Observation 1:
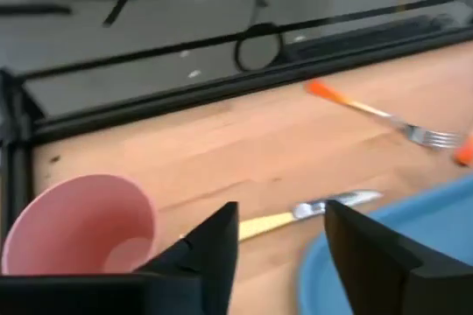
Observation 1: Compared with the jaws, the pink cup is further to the left in the image.
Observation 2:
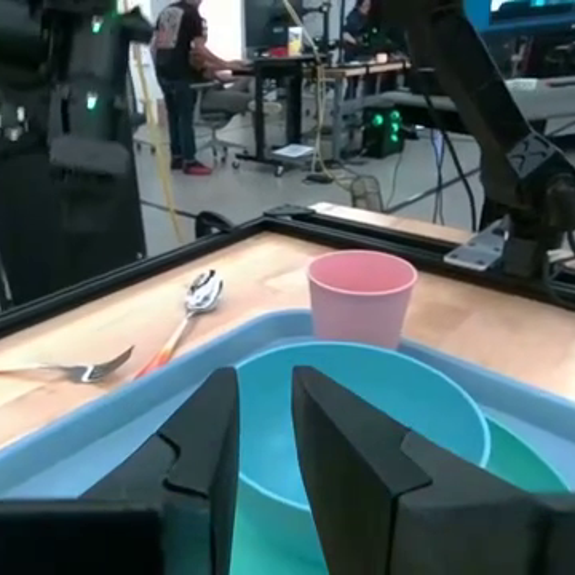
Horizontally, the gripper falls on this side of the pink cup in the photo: left
